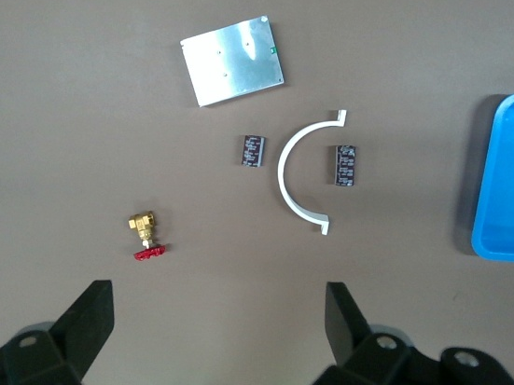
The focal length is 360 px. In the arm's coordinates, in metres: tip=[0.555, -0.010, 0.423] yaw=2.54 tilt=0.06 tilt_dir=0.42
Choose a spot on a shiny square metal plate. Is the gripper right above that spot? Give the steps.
Shiny square metal plate: pixel (231, 61)
Where the gripper would land: (244, 165)
Gap right in the image: about -0.014 m
Gap up in the image: about 0.160 m
Image right, in the arm's axes = (cos(yaw), sin(yaw)) = (cos(2.54), sin(2.54)) = (-0.824, 0.566)
Image up, in the arm's axes = (-sin(yaw), cos(yaw)) = (-0.566, -0.824)
Move = gap right * image right + gap up * image up = -0.014 * (-0.824, 0.566) + 0.160 * (-0.566, -0.824) = (-0.079, -0.140) m
Goal = tip + move = (0.555, -0.010) + (-0.079, -0.140) = (0.476, -0.150) m
Distance to move = sqrt((-0.079)^2 + (-0.140)^2) = 0.161 m
Lined up (within 0.02 m)? 0.161 >= 0.02, so no
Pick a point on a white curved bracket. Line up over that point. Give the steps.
White curved bracket: pixel (320, 219)
Where the gripper would land: (244, 165)
Gap right in the image: about 0.119 m
Gap up in the image: about -0.085 m
Image right, in the arm's axes = (cos(yaw), sin(yaw)) = (cos(2.54), sin(2.54)) = (-0.824, 0.566)
Image up, in the arm's axes = (-sin(yaw), cos(yaw)) = (-0.566, -0.824)
Move = gap right * image right + gap up * image up = 0.119 * (-0.824, 0.566) + (-0.085) * (-0.566, -0.824) = (-0.050, 0.137) m
Goal = tip + move = (0.555, -0.010) + (-0.050, 0.137) = (0.505, 0.127) m
Distance to move = sqrt((-0.050)^2 + 0.137^2) = 0.146 m
Already lined up (within 0.02 m)? 0.146 >= 0.02, so no
